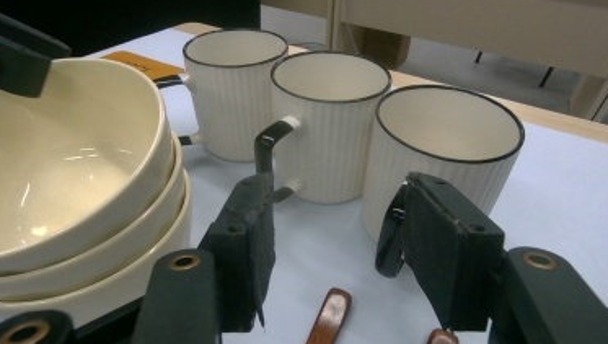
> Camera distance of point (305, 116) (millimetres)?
The depth is 233 mm.
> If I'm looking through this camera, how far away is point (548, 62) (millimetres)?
That's 1400 mm.
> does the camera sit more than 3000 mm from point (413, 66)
no
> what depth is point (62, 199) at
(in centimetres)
20.9 cm from the camera.
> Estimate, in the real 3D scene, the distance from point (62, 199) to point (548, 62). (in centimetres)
Best guess: 169.6 cm.
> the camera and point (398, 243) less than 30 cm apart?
yes
